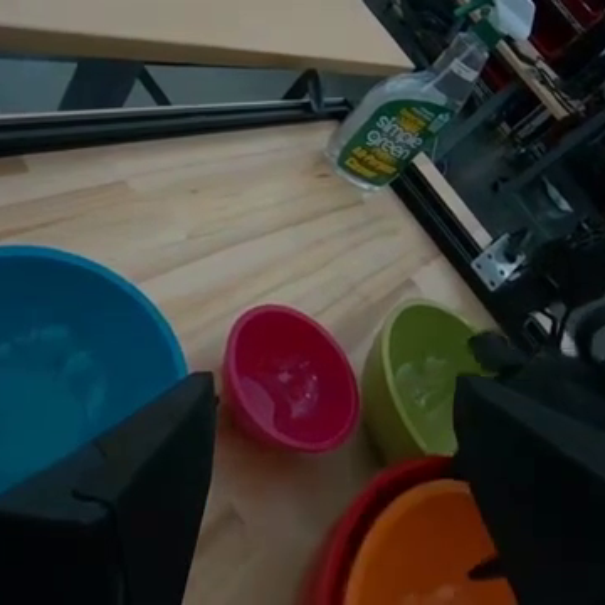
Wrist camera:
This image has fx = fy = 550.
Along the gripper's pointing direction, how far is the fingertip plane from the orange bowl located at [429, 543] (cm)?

roughly 17.9 centimeters

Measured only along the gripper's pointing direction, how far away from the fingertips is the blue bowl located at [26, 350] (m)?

roughly 0.200 meters

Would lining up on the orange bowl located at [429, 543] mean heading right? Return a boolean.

true

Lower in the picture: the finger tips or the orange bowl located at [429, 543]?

the orange bowl located at [429, 543]

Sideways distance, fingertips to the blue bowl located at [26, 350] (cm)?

17.3 centimeters left

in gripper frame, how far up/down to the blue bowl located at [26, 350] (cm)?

7.9 centimeters down

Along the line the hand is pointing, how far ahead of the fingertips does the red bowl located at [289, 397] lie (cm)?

roughly 28.6 centimeters

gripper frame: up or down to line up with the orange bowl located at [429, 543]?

down

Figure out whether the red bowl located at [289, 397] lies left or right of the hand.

left

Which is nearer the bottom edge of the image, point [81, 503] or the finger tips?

point [81, 503]

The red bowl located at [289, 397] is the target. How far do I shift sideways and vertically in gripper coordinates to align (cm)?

1.7 centimeters left, 15.9 centimeters down

